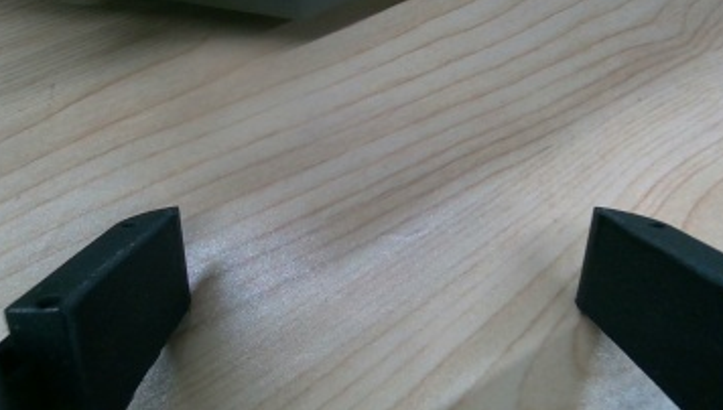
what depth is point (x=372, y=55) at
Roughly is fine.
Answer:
Estimated at 15cm.
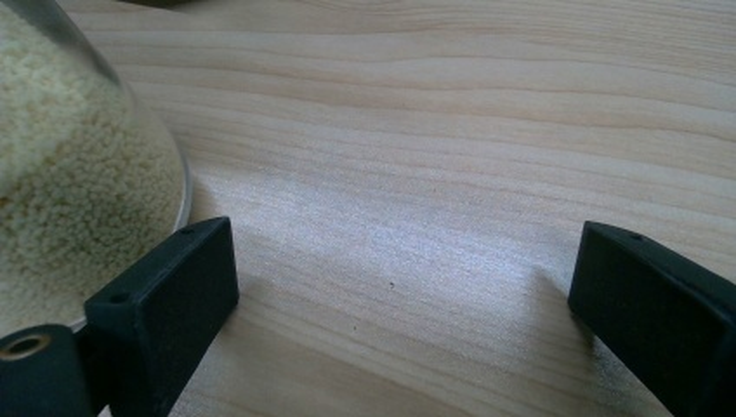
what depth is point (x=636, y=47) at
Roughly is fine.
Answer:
Estimated at 12cm.
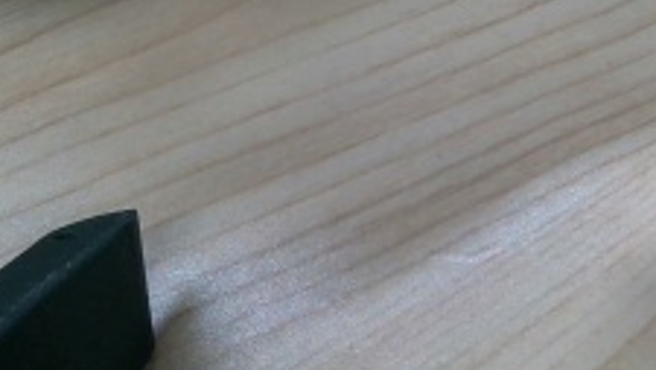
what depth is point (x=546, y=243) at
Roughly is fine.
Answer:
Estimated at 12cm.
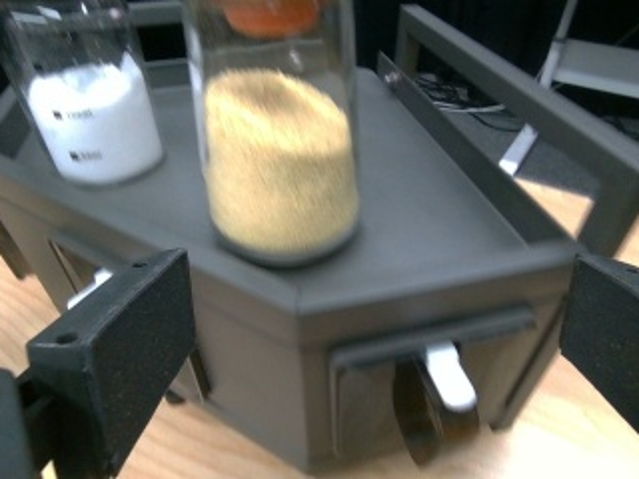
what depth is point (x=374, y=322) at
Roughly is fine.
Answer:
Estimated at 13cm.
